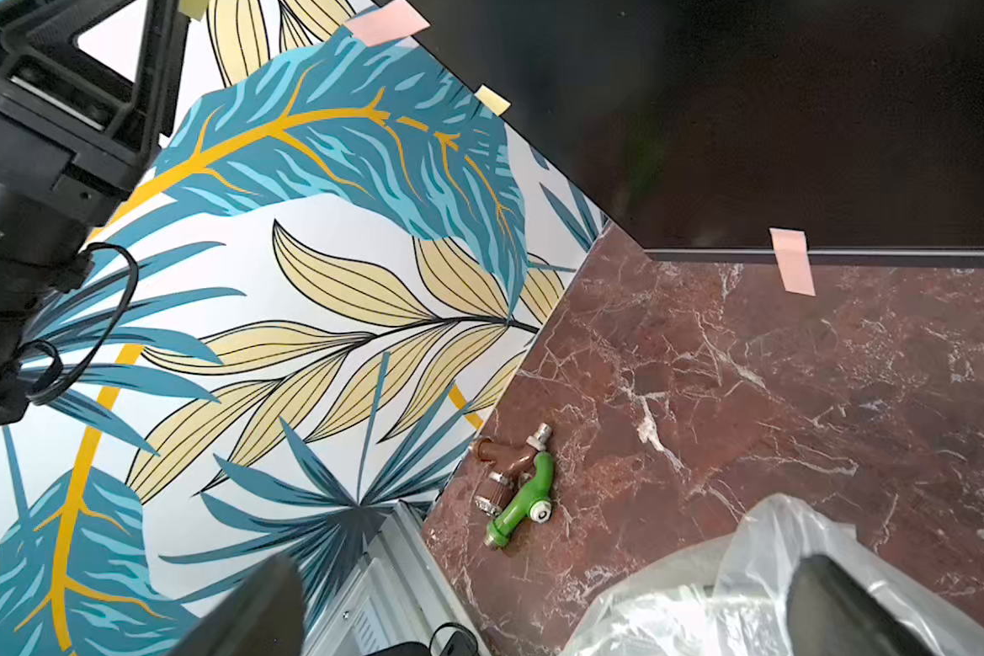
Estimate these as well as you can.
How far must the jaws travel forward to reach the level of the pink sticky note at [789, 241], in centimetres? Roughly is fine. 25
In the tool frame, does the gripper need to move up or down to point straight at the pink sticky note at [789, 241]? down
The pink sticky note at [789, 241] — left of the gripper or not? nope
